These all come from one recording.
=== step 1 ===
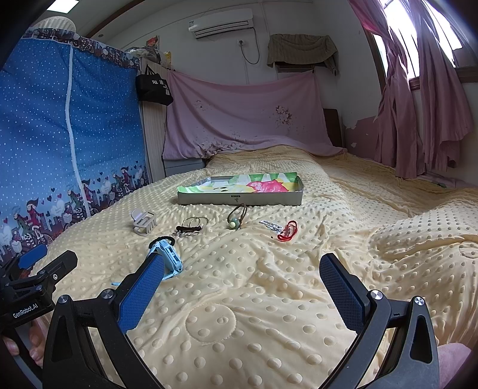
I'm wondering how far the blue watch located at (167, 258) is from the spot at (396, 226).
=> About 16 inches
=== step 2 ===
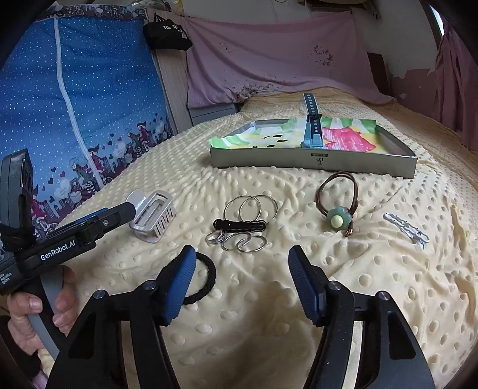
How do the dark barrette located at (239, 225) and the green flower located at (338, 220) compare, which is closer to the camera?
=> The green flower
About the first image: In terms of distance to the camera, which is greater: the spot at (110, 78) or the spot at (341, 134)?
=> The spot at (341, 134)
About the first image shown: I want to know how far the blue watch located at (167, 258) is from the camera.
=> About 9 inches
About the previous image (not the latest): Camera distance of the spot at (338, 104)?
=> About 64 inches
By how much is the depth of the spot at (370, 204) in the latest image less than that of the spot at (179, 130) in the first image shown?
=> 60 inches
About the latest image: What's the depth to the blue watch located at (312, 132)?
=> About 10 inches
